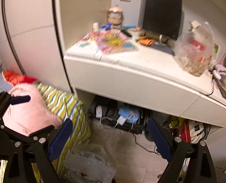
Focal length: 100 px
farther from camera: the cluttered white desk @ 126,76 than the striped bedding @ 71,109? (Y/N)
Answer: N
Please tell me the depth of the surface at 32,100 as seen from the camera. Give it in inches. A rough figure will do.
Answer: 17 in
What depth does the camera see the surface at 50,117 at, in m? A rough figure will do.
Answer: 0.43 m
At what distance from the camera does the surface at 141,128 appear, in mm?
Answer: 765 mm
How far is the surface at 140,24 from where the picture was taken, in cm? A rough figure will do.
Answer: 41 cm
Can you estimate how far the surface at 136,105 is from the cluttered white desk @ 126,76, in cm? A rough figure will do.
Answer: 16 cm
